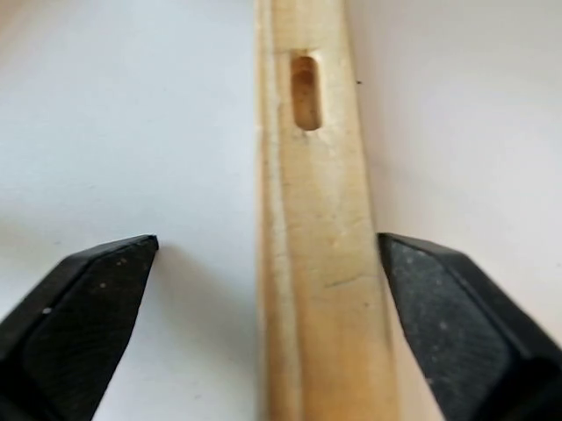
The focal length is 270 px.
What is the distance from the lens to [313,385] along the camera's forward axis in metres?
0.073

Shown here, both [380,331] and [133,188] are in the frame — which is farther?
[133,188]

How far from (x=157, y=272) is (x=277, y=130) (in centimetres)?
6.4

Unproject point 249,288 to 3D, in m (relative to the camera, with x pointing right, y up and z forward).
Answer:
(-0.009, -0.023, 0.096)

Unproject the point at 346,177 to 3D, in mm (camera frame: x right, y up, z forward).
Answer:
(23, 16, 88)

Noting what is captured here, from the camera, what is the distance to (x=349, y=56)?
0.099m

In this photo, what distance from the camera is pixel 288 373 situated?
73 millimetres

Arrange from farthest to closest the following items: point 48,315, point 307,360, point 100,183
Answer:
point 100,183
point 307,360
point 48,315

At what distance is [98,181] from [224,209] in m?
0.048

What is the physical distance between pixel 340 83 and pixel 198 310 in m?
0.094

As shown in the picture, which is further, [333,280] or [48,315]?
[333,280]

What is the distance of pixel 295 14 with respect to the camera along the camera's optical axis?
0.099 m

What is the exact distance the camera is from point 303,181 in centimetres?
8.6

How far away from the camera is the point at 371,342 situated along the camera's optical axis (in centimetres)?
7.8

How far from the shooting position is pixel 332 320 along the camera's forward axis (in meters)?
0.078

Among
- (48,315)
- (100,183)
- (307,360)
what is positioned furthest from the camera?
(100,183)

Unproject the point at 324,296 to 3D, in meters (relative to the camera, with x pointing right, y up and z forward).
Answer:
(0.015, -0.021, 0.080)

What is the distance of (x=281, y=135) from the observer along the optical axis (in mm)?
88

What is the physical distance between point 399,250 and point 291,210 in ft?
0.112

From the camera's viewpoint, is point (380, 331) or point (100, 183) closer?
point (380, 331)

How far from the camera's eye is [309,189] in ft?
0.281

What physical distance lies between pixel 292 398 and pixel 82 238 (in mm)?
88
